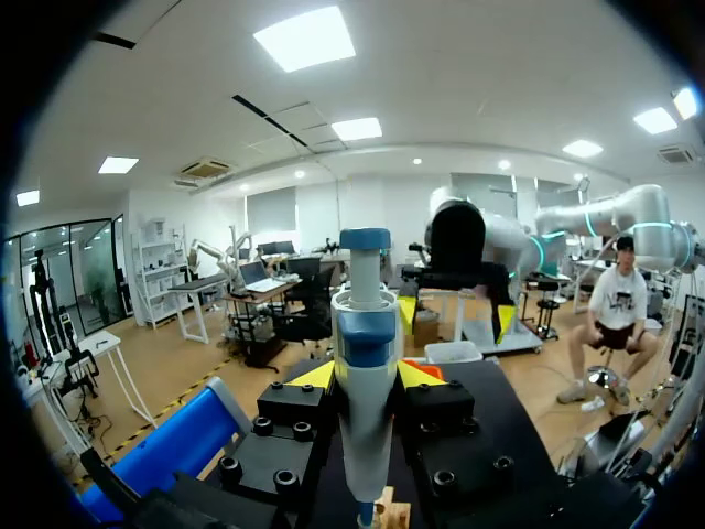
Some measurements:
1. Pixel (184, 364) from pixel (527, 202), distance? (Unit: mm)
7067 mm
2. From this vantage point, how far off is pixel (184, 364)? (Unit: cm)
190.0 cm
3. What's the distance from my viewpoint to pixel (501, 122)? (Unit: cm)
214.5 cm
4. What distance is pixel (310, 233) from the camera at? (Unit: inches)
212.4 in
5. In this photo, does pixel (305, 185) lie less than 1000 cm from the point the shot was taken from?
Yes
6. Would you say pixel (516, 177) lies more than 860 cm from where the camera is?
No
